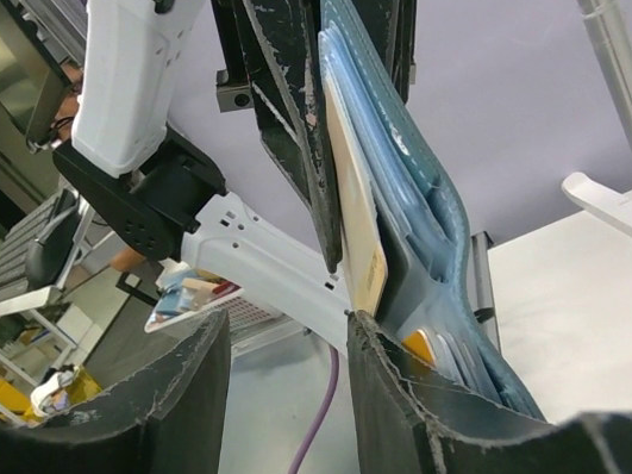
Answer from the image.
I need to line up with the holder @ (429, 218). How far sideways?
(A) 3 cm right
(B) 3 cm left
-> A
